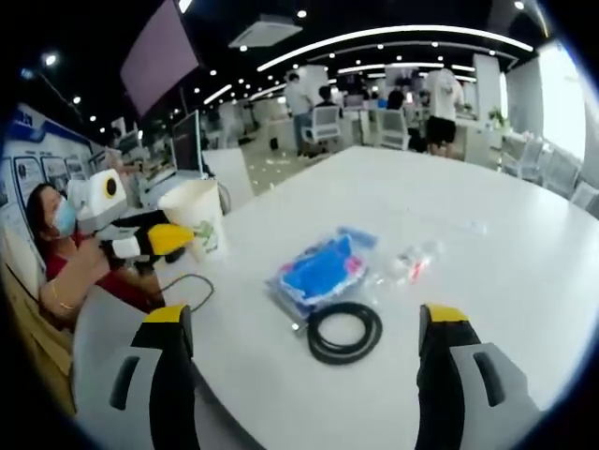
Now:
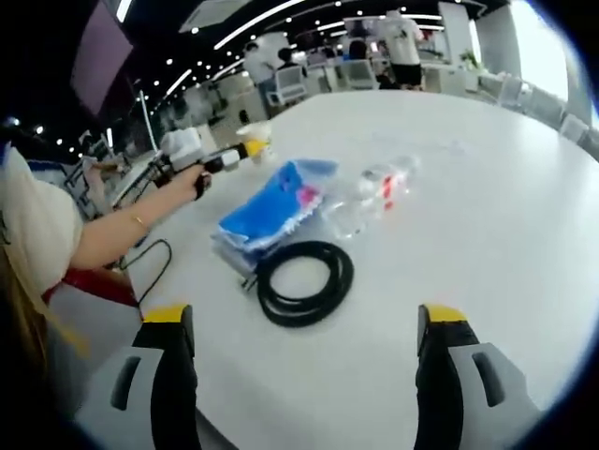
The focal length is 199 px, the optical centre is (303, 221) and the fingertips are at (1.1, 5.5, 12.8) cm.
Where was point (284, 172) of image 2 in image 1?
[340, 244]
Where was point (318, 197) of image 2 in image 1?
[362, 268]
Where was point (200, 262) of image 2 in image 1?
[248, 302]
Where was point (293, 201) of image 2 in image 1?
[342, 268]
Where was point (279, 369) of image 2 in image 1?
[320, 394]
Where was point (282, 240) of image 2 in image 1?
[331, 299]
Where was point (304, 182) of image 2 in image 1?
[352, 253]
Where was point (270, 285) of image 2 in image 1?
[318, 332]
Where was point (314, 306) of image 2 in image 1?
[351, 351]
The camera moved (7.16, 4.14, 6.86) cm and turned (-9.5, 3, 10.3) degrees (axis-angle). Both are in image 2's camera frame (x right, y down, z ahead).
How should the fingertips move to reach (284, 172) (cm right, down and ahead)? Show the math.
In image 1: (340, 244)
Lens distortion: small
With the camera's turn undone = (340, 244) rotated by (9.5, -3, -10.3) degrees = (330, 205)
Disparity in x = 330 - 284 = 46 px
Pixels from centre = 330 - 303 = 27 px
Depth = (focal length * move right - pixels from centre * move ahead) / disparity = (199 * 7.16 - 27 * 6.86) / 46 = (1424.84 - 185.22) / 46 = 1239.62 / 46 = 26.9 cm
Right of the camera ≈ -2.6 cm
Down from the camera ≈ -6.8 cm
From the fingertips = (right, down, depth) - fingertips = (-2.6, -6.8, 26.9) - (1.1, 5.5, 12.8) = (-3.7, -12.3, 14.1) cm
Between the fingers? no
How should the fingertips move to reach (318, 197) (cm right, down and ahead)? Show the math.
In image 1: (362, 268)
Lens distortion: too large to triangulate
Estimated depth ≈ 27.0 cm
Right of the camera = (x - centre x) * depth / focal length = (318 - 303) * 27.0 / 199 = 2.0 cm
Down from the camera = (y - centre y) * depth / focal length = (197 - 221) * 27.0 / 199 = -3.3 cm
From the fingertips = (right, down, depth) - fingertips = (2.0, -3.3, 27.0) - (1.1, 5.5, 12.8) = (0.9, -8.8, 14.2) cm
Between the fingers? no
